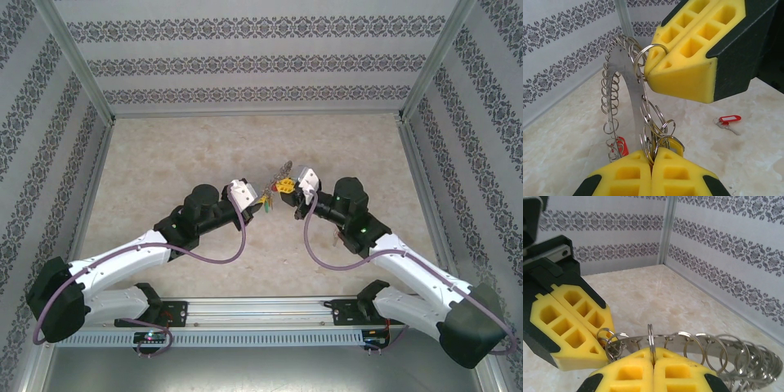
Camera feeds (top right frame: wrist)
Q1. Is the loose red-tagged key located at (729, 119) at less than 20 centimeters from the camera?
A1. No.

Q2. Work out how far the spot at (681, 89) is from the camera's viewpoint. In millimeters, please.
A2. 93 millimeters.

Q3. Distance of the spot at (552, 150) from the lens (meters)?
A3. 0.405 meters.

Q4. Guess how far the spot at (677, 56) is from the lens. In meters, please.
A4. 0.086 meters.

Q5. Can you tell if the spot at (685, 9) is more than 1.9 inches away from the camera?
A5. Yes.

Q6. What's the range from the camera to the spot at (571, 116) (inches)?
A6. 19.3 inches.

